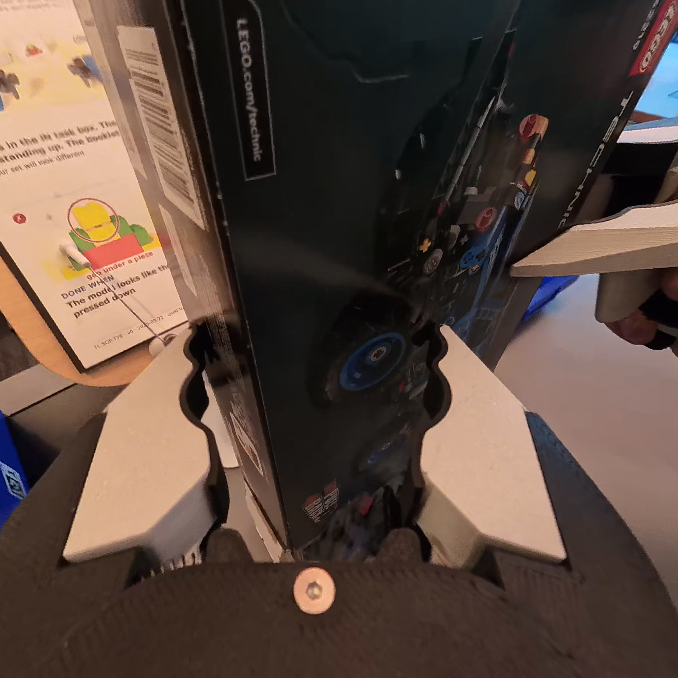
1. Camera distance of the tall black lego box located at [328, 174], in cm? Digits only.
7.8
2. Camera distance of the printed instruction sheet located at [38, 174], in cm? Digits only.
21.3
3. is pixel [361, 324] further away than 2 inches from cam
yes
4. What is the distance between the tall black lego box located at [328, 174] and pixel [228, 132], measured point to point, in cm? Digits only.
2.4
